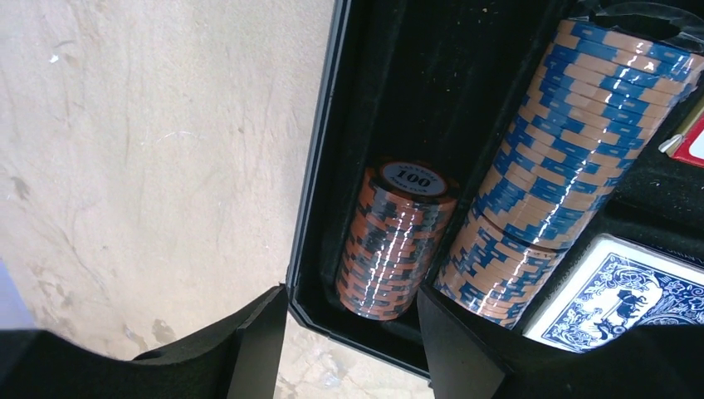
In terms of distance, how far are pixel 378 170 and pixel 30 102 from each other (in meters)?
0.24

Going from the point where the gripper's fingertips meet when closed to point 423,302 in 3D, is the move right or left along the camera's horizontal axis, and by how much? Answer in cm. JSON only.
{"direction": "right", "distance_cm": 2.6}

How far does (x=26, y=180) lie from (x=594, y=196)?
1.207 feet

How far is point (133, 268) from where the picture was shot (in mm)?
290

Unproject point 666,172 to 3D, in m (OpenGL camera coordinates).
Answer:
(0.107, 0.011, -0.124)

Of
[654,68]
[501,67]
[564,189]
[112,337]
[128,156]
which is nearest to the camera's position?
[654,68]

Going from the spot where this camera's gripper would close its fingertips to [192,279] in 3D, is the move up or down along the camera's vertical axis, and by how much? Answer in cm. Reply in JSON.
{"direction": "down", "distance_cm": 2.2}

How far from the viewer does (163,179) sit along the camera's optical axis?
0.23 meters

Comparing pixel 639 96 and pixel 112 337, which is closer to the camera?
pixel 639 96

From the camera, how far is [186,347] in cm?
7.9

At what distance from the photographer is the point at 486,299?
142mm

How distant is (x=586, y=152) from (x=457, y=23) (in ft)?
0.21

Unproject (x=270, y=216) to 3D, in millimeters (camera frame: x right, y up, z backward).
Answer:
(-53, -8, -218)

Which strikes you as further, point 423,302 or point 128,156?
point 128,156

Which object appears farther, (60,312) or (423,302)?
(60,312)

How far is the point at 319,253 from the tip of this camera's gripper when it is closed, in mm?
29

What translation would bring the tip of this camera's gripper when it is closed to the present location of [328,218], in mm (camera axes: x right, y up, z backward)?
(-11, 30, -9)

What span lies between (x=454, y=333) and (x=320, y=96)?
0.269 ft

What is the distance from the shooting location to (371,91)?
4.96 inches

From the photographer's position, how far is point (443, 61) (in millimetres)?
140

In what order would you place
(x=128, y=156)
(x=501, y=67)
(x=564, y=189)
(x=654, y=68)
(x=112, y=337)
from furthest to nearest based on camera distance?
(x=112, y=337) > (x=128, y=156) > (x=501, y=67) > (x=564, y=189) > (x=654, y=68)

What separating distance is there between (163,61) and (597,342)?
0.829 ft

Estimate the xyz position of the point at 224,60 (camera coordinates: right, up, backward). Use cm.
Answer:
(-6.6, 7.1, -17.7)

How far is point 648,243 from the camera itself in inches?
5.42

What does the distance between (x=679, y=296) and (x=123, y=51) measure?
11.18 inches

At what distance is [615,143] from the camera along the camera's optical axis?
0.10m

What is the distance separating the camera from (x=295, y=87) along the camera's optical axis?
0.568 feet
